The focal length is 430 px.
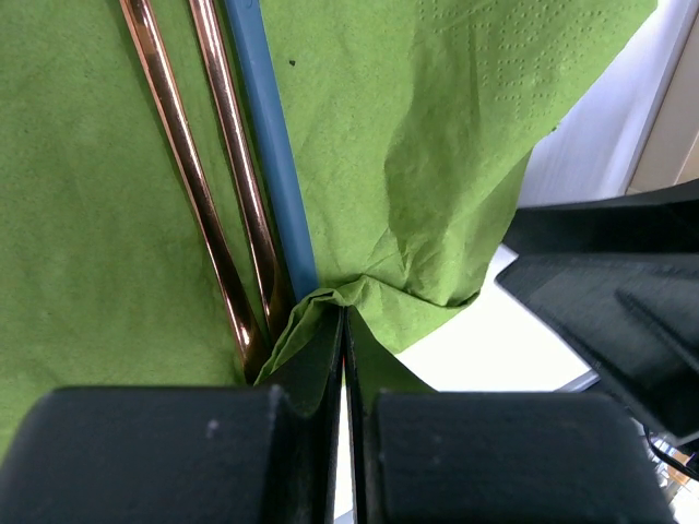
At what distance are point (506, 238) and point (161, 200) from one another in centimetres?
13.6

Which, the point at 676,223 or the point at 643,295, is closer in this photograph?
the point at 643,295

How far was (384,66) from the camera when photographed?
0.114 metres

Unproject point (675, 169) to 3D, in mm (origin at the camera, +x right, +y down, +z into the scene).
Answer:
(160, -47, 209)

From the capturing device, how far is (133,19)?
3.08 inches

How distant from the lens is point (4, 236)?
8.5cm

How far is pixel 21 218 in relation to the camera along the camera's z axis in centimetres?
8.5

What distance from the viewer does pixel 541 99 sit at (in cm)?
11.5

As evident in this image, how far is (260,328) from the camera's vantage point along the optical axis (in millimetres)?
129

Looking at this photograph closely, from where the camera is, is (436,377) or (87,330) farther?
(436,377)

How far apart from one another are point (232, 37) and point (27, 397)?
96 mm

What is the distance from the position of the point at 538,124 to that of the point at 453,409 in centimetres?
11.0

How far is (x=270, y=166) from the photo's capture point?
10.4 cm

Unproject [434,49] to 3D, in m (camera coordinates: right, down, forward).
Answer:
(0.023, -0.059, 0.117)

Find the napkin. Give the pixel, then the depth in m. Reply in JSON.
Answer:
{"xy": [437, 164], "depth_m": 0.132}

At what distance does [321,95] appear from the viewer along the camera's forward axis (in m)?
0.108

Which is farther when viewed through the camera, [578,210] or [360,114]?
[578,210]

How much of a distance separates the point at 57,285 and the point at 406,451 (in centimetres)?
9.4
